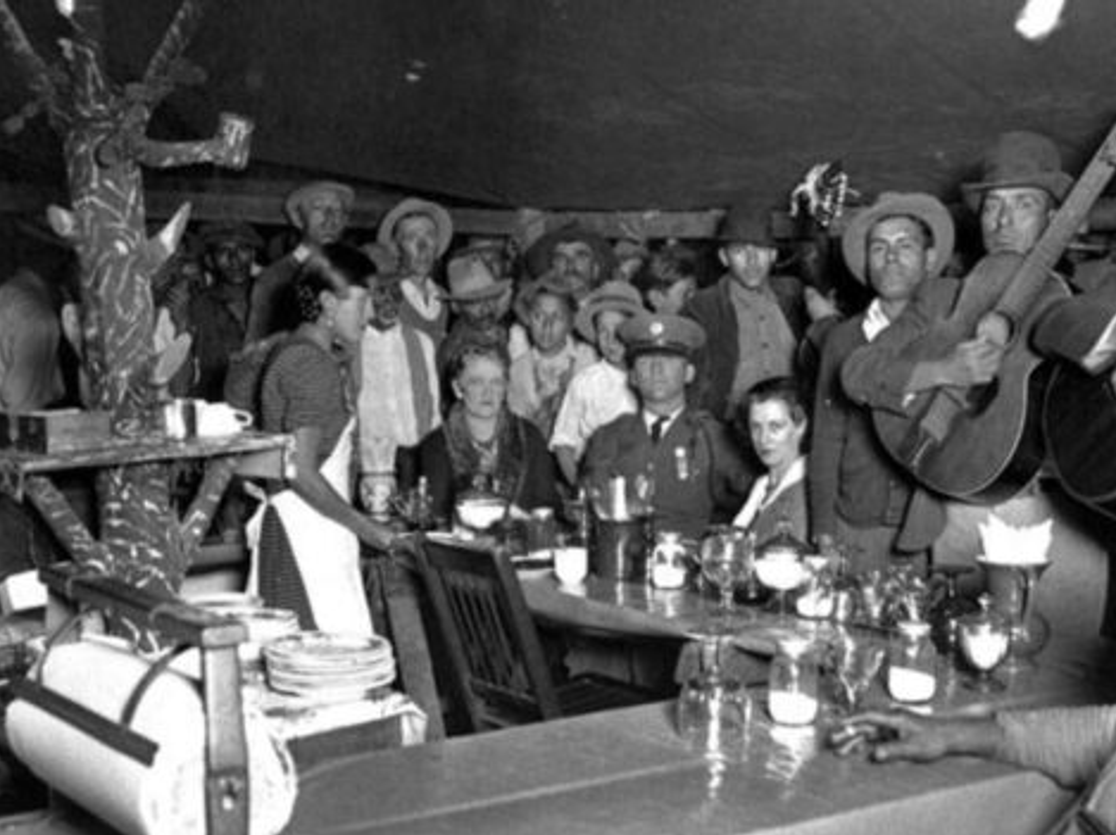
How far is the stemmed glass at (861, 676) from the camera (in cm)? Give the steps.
Endpoints: (864, 635), (848, 712)
Real size: about 15.7 cm
Size in the image = sqrt((864 - 848)^2 + (712 - 635)^2) = 79 px
Focal length: about 1400 px
Depth = focal length * real size / size in the image = 1400 * 15.7 / 79 = 278.2 cm
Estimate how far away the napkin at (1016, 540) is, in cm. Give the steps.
Endpoints: (977, 529), (1053, 536)
Real size: about 18.3 cm
Size in the image = sqrt((1053 - 977)^2 + (536 - 529)^2) = 76 px
Depth = focal length * real size / size in the image = 1400 * 18.3 / 76 = 337.1 cm
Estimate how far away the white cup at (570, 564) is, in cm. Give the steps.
Endpoints: (570, 545), (570, 589)
Real size: about 14.0 cm
Size in the image = 589 - 545 = 44 px
Depth = focal length * real size / size in the image = 1400 * 14.0 / 44 = 445.5 cm
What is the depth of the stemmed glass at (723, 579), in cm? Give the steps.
Endpoints: (725, 528), (725, 629)
Real size: about 29.7 cm
Size in the image = 629 - 528 = 101 px
Depth = focal length * real size / size in the image = 1400 * 29.7 / 101 = 411.7 cm
